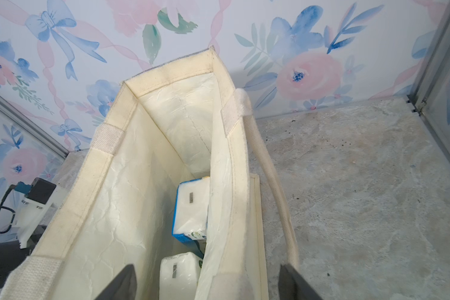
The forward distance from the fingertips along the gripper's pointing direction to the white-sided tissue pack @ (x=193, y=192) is 8.7 inches.
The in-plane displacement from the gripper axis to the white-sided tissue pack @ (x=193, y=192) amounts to 1.3 inches left and 4.3 inches down.
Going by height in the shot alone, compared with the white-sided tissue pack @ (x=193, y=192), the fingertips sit lower.
